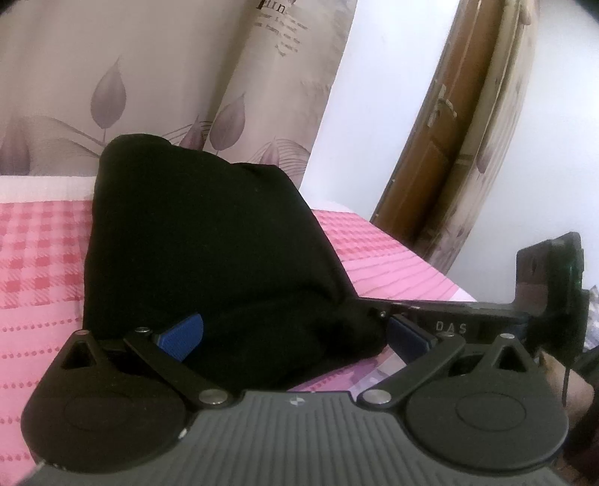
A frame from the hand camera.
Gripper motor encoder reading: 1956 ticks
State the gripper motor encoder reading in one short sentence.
The gripper motor encoder reads 1956 ticks.
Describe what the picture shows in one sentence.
A black piece of cloth lies on a pink and white patterned surface, with a black gripper holding its edge from the right and leaf-printed curtains and a door in the background.
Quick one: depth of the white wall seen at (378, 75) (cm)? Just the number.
56.3
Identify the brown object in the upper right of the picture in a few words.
a wooden door
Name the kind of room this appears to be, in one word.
Bedroom
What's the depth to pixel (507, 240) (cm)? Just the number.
119.3
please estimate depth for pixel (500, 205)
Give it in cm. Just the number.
120.5
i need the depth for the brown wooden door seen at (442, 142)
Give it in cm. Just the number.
98.3
